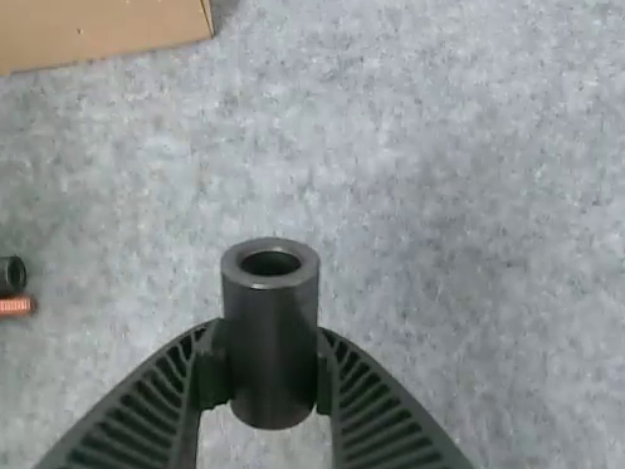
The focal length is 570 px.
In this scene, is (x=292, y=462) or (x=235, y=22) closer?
(x=292, y=462)

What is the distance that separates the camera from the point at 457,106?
30.6 centimetres

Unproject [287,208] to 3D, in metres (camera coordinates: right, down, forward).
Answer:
(-0.013, -0.013, 0.289)

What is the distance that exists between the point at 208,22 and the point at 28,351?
19.3 cm

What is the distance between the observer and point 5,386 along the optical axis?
0.853 feet

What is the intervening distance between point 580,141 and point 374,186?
0.359 ft

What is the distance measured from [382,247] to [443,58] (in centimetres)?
11.6

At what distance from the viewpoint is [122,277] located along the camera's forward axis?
278 millimetres

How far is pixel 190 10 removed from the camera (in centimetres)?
30.2

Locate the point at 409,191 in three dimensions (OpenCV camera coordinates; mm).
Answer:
(49, -22, 290)

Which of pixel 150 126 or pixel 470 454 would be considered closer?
pixel 470 454

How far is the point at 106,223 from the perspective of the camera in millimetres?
288

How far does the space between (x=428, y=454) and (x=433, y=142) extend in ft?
0.753

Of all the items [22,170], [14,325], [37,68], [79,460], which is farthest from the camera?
[37,68]

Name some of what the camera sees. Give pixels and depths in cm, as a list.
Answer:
- sleeve (269, 303): 11.2 cm

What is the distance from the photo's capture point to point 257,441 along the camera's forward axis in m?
0.249

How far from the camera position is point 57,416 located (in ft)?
0.835

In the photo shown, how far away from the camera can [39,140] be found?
306 millimetres
